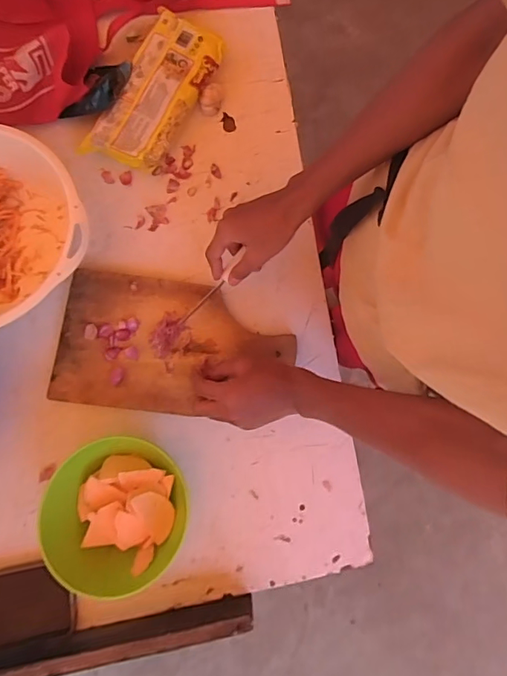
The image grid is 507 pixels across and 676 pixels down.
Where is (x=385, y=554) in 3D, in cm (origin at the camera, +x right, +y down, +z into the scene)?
(36.7, 56.2, 139.6)

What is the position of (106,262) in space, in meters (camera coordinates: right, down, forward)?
(-0.194, -0.107, 0.626)

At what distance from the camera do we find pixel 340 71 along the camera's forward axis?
141.9 centimetres

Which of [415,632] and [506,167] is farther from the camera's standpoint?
[415,632]

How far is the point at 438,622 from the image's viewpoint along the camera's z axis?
1.39 m

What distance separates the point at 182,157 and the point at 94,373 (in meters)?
0.31

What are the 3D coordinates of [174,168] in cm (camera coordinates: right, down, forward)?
(-11.1, -24.2, 62.7)

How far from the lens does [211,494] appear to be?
62.5 cm

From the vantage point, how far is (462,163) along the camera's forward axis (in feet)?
0.96

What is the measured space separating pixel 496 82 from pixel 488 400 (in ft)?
0.65

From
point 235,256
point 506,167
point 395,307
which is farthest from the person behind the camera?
point 235,256

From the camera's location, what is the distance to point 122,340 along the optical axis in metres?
0.61

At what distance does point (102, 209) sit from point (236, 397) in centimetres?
31.9

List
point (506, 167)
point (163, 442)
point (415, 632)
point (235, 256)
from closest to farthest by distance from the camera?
point (506, 167) → point (235, 256) → point (163, 442) → point (415, 632)

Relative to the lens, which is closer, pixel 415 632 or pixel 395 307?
pixel 395 307

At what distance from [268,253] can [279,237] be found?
0.03 meters

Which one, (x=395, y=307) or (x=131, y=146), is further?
(x=131, y=146)

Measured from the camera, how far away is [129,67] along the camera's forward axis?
0.58 meters

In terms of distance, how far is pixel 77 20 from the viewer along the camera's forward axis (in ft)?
2.01

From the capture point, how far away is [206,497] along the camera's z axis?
0.62m

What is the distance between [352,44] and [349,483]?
1.43 m

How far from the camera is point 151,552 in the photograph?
1.884 ft

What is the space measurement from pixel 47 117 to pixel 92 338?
315mm
